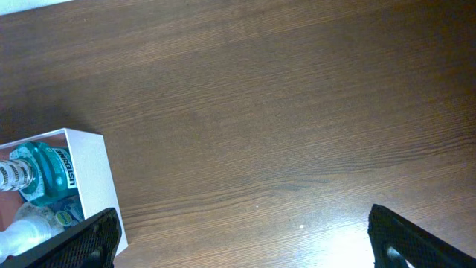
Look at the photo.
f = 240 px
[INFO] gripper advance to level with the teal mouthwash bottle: 159 mm
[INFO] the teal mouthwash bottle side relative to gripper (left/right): left
